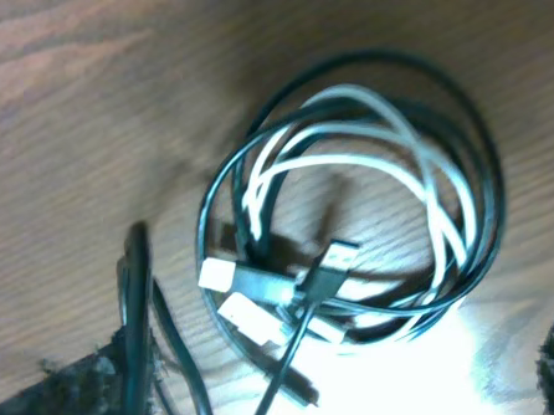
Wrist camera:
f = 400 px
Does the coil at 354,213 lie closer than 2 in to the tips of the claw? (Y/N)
N
